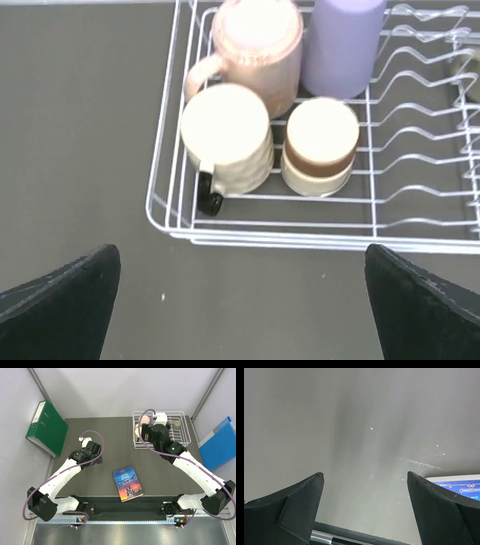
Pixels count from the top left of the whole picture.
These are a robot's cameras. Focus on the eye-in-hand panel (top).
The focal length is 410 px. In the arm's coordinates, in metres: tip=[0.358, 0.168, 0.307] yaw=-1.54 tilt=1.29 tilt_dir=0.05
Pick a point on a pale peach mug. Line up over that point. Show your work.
Pale peach mug: at (257, 36)
Spot straight below the gripper: (258, 333)
Offset right in the picture ~ 0.003 m
Offset up in the picture ~ 0.239 m
Picture right, in the arm's axes = (cos(yaw), sin(yaw)) = (cos(-1.54), sin(-1.54)) = (0.031, -1.000)
Picture up, in the arm's axes = (-sin(yaw), cos(yaw)) = (1.000, 0.031)
Move = offset right * picture right + offset up * picture up = 0.003 * (0.031, -1.000) + 0.239 * (1.000, 0.031) = (0.239, 0.004) m
Target = tip + move = (0.358, 0.168) + (0.239, 0.004) = (0.597, 0.172) m
Distance to move = sqrt(0.239**2 + 0.004**2) = 0.239 m
Already lined up (within 0.02 m)? 0.239 >= 0.02, so no
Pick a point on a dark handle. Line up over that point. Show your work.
Dark handle: at (205, 193)
Spot straight below the gripper: (258, 333)
Offset right in the picture ~ -0.047 m
Offset up in the picture ~ 0.119 m
Picture right, in the arm's axes = (cos(yaw), sin(yaw)) = (cos(-1.54), sin(-1.54)) = (0.031, -1.000)
Picture up, in the arm's axes = (-sin(yaw), cos(yaw)) = (1.000, 0.031)
Move = offset right * picture right + offset up * picture up = -0.047 * (0.031, -1.000) + 0.119 * (1.000, 0.031) = (0.118, 0.051) m
Target = tip + move = (0.358, 0.168) + (0.118, 0.051) = (0.476, 0.219) m
Distance to move = sqrt(0.118**2 + 0.051**2) = 0.129 m
Already lined up (within 0.02 m)? 0.129 >= 0.02, so no
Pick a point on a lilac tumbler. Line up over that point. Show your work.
Lilac tumbler: at (344, 25)
Spot straight below the gripper: (258, 333)
Offset right in the picture ~ 0.083 m
Offset up in the picture ~ 0.253 m
Picture right, in the arm's axes = (cos(yaw), sin(yaw)) = (cos(-1.54), sin(-1.54)) = (0.031, -1.000)
Picture up, in the arm's axes = (-sin(yaw), cos(yaw)) = (1.000, 0.031)
Move = offset right * picture right + offset up * picture up = 0.083 * (0.031, -1.000) + 0.253 * (1.000, 0.031) = (0.256, -0.075) m
Target = tip + move = (0.358, 0.168) + (0.256, -0.075) = (0.614, 0.093) m
Distance to move = sqrt(0.256**2 + (-0.075)**2) = 0.267 m
Already lined up (within 0.02 m)? 0.267 >= 0.02, so no
